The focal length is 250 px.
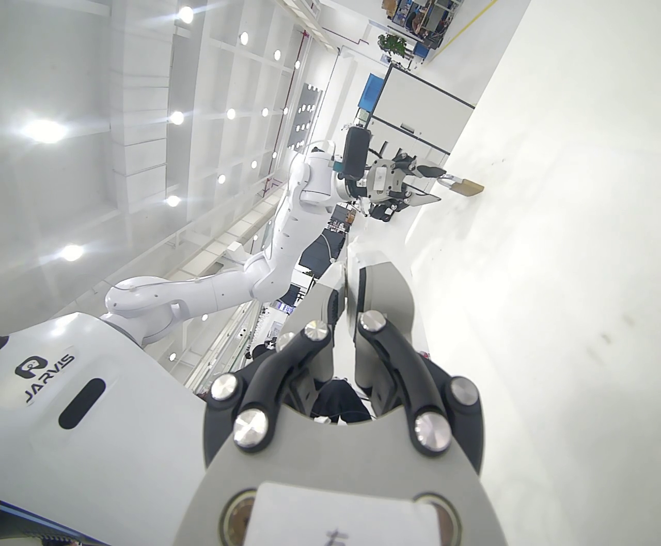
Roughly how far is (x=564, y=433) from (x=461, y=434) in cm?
16.1

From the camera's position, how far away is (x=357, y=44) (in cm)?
514.1

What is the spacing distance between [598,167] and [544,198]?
5.2 centimetres

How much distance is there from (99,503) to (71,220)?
385.7 cm

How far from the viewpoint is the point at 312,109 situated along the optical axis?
564.3cm

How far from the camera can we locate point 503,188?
0.313 m

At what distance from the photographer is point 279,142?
5.913 meters

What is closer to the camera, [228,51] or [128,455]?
[128,455]

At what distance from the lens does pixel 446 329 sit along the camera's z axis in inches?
12.70

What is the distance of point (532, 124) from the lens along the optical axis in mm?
299

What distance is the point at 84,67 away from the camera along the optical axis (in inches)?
85.10

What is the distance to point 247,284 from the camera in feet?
1.971

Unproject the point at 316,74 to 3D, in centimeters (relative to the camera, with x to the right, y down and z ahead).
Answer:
(-43.7, -416.5, 536.7)

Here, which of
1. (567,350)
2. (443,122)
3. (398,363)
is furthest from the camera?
(443,122)

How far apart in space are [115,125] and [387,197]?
388.7cm

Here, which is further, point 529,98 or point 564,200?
point 529,98

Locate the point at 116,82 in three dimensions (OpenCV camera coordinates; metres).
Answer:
(-2.439, -1.971, 2.471)

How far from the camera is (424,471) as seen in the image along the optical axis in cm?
5.2

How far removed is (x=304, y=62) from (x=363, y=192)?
647.5 centimetres

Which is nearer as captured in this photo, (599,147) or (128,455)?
(599,147)

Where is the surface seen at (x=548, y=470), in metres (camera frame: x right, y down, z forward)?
(0.139, 0.137, 0.148)

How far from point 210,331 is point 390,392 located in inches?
227.10

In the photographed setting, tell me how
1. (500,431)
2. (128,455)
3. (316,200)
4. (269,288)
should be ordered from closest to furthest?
(500,431) < (128,455) < (316,200) < (269,288)
